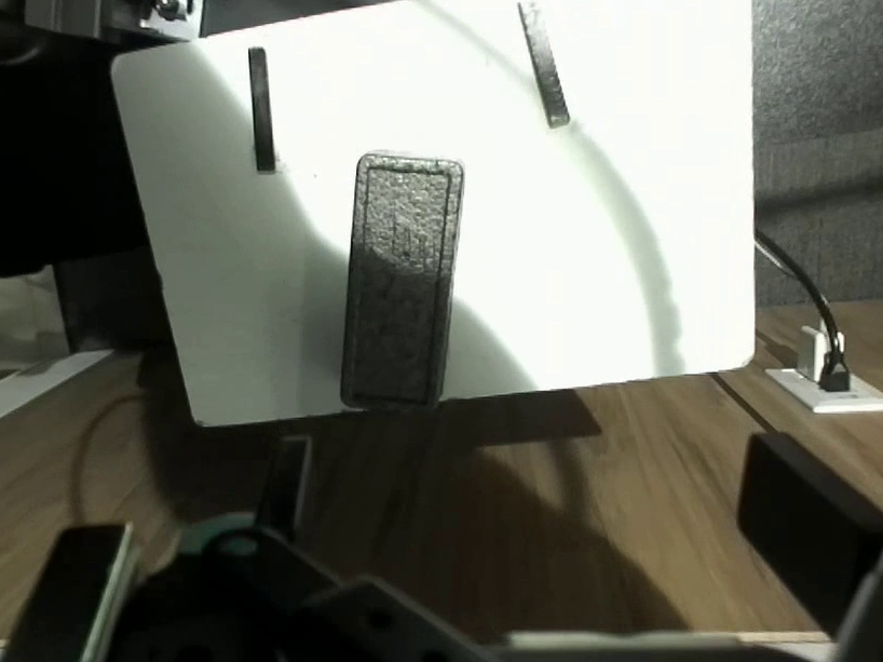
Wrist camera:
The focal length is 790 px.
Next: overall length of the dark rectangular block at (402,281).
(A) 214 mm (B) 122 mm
B
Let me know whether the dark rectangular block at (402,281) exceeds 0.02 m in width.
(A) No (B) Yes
B
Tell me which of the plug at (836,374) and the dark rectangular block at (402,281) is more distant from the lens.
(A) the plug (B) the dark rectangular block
A
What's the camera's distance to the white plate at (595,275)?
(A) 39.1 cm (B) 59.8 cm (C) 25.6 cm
A
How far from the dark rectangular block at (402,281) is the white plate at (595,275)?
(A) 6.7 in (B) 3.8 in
B
